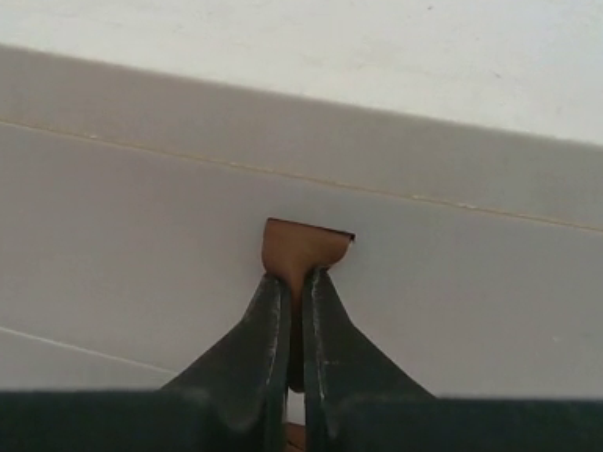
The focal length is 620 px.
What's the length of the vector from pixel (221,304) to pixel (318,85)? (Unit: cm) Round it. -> 6 centimetres
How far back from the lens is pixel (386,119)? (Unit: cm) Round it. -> 12 centimetres
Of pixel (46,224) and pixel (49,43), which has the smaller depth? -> pixel (49,43)
